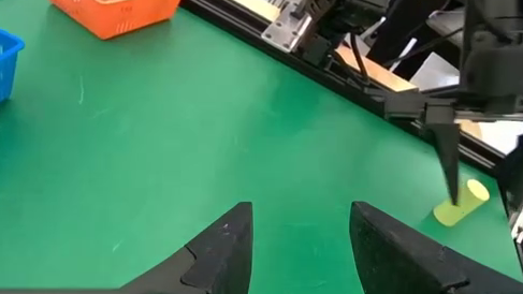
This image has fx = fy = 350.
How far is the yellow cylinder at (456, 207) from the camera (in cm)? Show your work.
Actual size ~ 6.6 cm
Endpoints: (439, 222), (483, 185)
Size in pixels = sqrt((483 - 439)**2 + (222 - 185)**2) = 57 px
Distance from the camera = focal length * actual size / size in pixels = 350 * 6.6 / 57 = 40.5 cm
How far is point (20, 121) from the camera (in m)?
0.301
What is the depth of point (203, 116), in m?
0.392
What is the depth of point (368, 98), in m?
0.532
